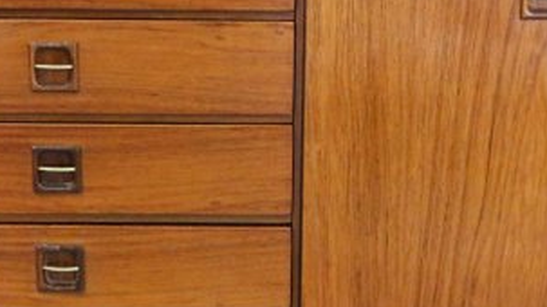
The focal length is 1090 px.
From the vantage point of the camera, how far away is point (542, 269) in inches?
61.7

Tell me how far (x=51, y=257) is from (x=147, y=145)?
22 cm

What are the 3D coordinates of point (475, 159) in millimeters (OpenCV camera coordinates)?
(281, 9, 1521)

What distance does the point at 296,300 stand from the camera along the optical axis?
158 centimetres

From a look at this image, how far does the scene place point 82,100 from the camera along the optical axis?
1487mm

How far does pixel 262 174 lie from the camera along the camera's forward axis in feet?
5.01

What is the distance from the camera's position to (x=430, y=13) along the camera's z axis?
1.47m

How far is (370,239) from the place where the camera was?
1.56 meters

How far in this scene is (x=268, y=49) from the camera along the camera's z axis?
148cm

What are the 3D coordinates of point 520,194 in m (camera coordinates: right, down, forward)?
(0.35, 0.06, 1.54)

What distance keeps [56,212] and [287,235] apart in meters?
0.33

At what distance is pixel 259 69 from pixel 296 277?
1.01 ft

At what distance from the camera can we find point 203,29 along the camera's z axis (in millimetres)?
1471

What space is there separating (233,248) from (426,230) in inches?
10.8

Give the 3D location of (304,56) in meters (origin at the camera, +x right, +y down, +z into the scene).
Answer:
(0.04, -0.13, 1.48)

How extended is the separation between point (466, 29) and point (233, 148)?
1.17 ft

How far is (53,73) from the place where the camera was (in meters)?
1.48

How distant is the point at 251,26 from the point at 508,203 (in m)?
0.44
